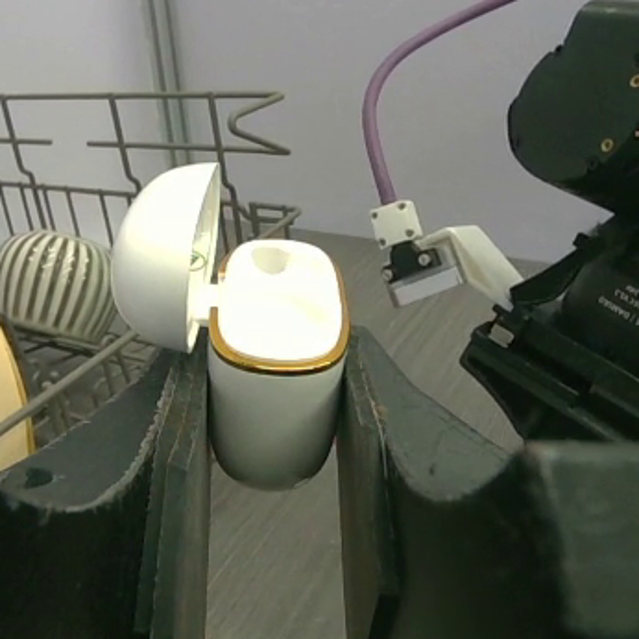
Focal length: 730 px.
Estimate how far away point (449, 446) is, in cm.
8.3
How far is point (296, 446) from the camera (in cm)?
11.6
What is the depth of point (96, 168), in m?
0.900
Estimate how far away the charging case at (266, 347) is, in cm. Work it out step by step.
True size ≈ 5.3 cm
Edge pixels: (154, 179), (330, 444)
Apparent size = sqrt((330 - 154)^2 + (444 - 179)^2) = 318 px
Distance = focal length * true size / apparent size = 730 * 5.3 / 318 = 12.2 cm
